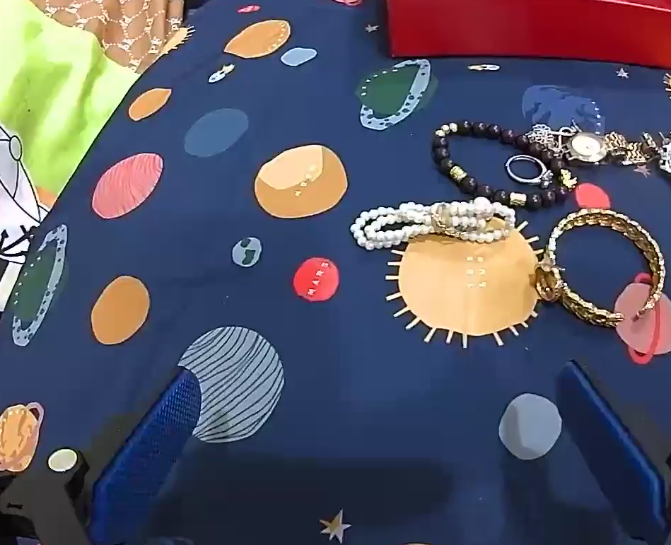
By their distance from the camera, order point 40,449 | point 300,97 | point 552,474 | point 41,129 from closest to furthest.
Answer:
point 552,474 < point 40,449 < point 300,97 < point 41,129

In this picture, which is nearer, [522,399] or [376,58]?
[522,399]

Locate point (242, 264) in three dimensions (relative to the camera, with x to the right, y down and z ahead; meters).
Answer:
(-0.042, -0.003, 0.193)

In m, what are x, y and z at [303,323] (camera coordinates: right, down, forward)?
(-0.013, 0.021, 0.175)

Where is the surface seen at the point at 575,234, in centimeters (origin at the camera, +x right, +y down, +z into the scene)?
(11.0, -1.6, 17.8)

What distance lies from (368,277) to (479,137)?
102 millimetres

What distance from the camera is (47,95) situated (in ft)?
0.926

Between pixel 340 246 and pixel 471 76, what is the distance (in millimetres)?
143

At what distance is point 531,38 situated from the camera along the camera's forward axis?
23.3 centimetres

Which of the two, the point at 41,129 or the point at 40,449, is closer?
the point at 40,449

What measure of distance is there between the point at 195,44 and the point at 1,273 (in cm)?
23.4

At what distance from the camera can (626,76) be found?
0.226 metres

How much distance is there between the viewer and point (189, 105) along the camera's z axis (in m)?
0.262

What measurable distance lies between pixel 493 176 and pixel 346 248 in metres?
0.082

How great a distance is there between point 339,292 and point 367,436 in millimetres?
60

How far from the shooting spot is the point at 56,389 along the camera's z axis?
0.565 ft

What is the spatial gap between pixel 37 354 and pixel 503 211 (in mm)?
234

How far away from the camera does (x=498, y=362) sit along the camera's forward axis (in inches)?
6.11

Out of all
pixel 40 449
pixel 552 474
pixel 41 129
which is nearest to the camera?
pixel 552 474

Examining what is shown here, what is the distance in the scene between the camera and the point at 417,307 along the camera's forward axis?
0.564 ft

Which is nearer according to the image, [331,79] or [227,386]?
[227,386]

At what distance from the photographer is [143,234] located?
8.29 inches

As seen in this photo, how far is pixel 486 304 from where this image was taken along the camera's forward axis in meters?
0.168
